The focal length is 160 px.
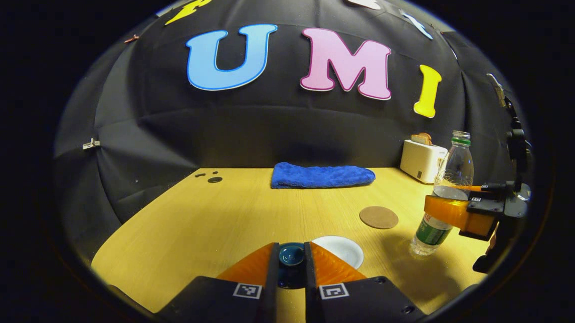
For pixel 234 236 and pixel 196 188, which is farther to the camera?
pixel 196 188

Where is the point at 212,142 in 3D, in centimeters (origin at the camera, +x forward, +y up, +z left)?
(61.5, 9.2, 30.6)

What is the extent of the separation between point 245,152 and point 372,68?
0.64 meters

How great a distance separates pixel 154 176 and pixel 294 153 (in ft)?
2.17

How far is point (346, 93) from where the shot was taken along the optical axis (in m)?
0.52

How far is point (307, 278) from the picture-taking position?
0.244 feet

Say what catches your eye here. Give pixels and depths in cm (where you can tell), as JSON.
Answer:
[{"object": "water bottle", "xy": [442, 193]}, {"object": "folded blue cloth", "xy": [321, 176], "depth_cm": 58.8}, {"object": "white toaster", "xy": [422, 160], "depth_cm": 47.4}, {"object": "white teacup", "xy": [340, 249], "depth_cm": 18.5}, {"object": "wooden counter", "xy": [227, 218], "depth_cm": 33.7}, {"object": "round brown coaster", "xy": [378, 218], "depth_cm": 30.8}]

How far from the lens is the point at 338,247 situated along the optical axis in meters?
0.19

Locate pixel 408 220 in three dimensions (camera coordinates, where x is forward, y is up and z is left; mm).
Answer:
(277, -151, -283)

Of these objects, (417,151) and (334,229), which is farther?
(417,151)

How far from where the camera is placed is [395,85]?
19.04 inches

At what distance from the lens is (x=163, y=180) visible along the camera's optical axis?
0.60m

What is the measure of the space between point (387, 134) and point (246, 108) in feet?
1.90

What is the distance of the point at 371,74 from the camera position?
0.47 metres

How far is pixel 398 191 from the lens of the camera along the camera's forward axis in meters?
0.44

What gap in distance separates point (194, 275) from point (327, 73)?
0.70m

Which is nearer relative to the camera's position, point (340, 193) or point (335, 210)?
point (335, 210)

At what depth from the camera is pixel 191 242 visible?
9.37 inches
